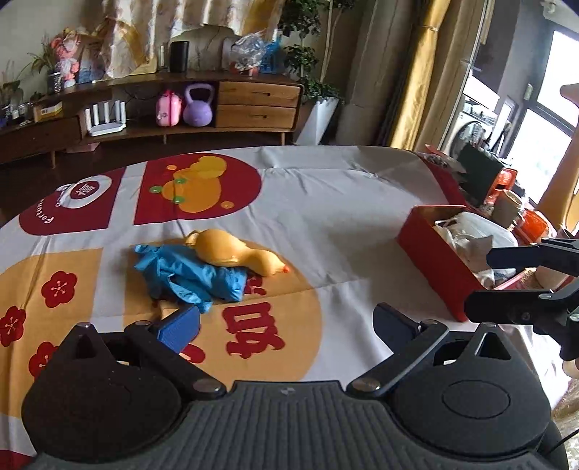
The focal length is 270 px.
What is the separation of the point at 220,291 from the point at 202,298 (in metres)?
0.02

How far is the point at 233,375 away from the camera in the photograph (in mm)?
217

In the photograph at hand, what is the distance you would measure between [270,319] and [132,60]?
5.664 feet

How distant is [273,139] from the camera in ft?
5.65

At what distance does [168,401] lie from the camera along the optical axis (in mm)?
49

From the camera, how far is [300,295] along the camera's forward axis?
0.30 meters

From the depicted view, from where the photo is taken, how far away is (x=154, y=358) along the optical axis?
0.07 metres

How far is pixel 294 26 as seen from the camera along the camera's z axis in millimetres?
1277

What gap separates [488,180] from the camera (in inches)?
21.35

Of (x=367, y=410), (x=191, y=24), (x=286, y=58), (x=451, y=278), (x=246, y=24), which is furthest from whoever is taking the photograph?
(x=286, y=58)

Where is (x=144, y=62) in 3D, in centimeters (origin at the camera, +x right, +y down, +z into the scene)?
(-85.4, -107.3, 120.5)

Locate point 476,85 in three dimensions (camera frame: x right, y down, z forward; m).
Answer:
(1.424, -1.163, 1.407)

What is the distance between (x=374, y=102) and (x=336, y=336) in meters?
1.76

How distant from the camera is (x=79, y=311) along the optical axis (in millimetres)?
221

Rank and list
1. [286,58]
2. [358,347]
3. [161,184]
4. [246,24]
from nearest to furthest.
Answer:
[358,347], [161,184], [246,24], [286,58]

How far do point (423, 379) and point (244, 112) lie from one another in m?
1.65

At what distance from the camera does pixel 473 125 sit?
65.55 inches

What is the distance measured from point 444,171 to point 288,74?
145.7cm

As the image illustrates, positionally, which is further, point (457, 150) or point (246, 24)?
point (457, 150)

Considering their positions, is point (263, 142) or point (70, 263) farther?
point (263, 142)

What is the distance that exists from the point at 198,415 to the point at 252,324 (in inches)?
8.60

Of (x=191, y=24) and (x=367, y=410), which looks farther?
(x=191, y=24)

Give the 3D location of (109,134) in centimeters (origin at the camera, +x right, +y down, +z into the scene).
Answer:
(-106.4, -63.7, 128.2)
